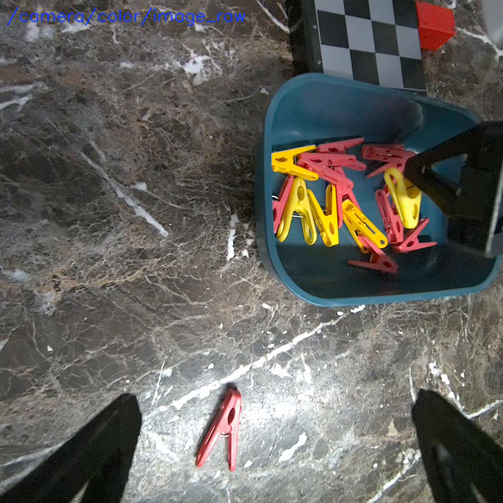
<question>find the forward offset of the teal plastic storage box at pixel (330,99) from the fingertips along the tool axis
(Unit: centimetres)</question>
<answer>20</answer>
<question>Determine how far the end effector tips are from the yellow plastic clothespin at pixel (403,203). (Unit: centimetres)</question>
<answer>21</answer>
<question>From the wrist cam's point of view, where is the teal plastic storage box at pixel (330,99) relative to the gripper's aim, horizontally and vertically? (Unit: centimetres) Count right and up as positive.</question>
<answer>(5, 8)</answer>
